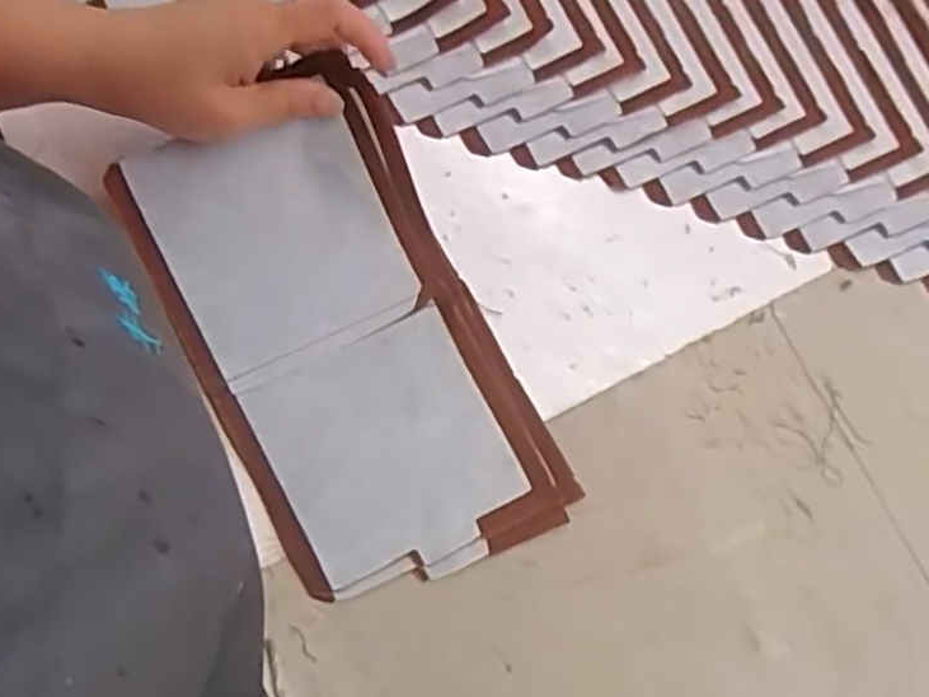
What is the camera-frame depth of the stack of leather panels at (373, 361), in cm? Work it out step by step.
Edge pixels: (303, 65), (539, 535)
Actual size across the line of sight ≈ 25.4 cm
Size in pixels = √((539 - 303)² + (535 - 65)²) = 526 px
Focal length ≈ 810 px
Distance = focal length × actual size / size in pixels = 810 × 25.4 / 526 = 39.1 cm
